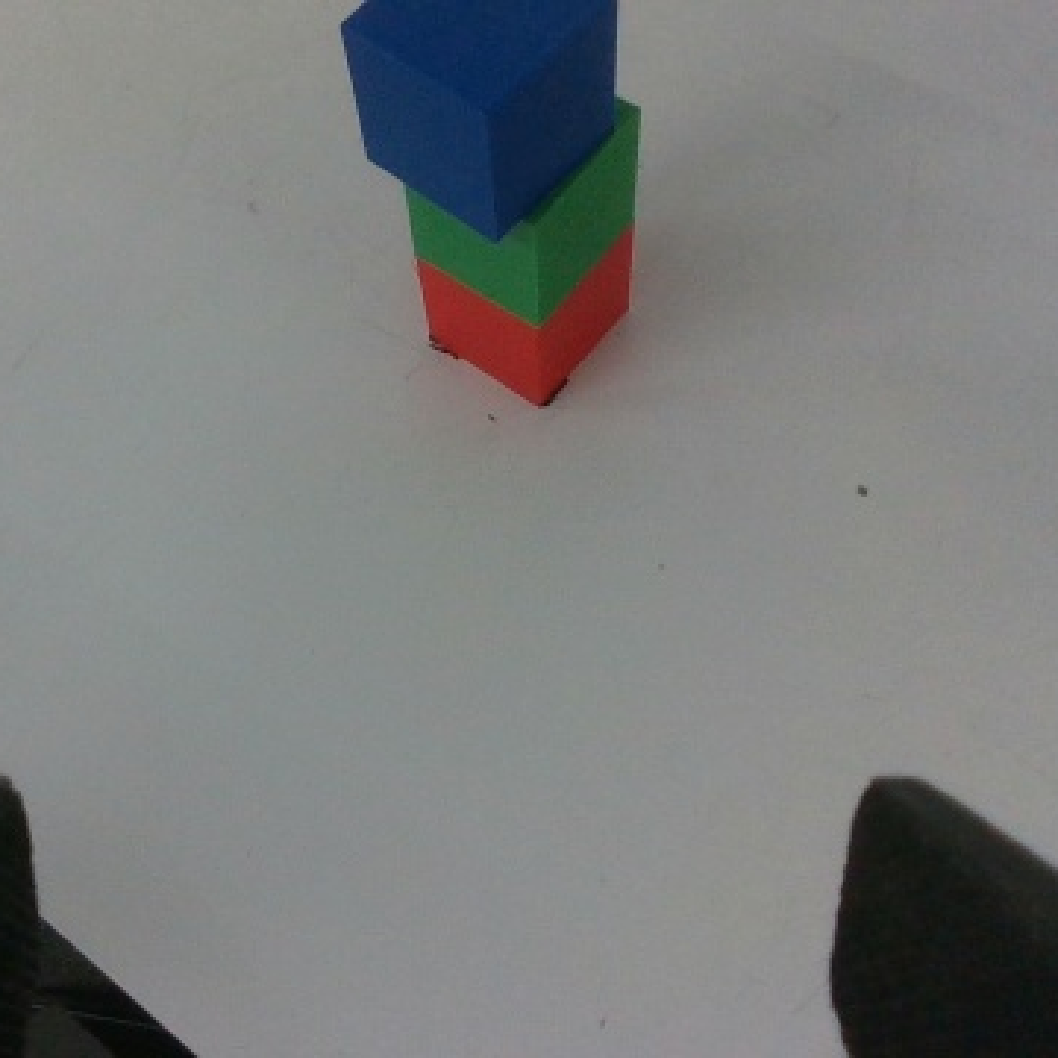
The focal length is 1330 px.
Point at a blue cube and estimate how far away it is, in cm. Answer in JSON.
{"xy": [483, 74], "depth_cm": 32.9}
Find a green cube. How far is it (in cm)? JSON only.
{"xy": [521, 268], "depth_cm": 39.3}
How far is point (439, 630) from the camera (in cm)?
43.0
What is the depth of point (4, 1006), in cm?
11.0
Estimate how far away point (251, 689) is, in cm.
43.2
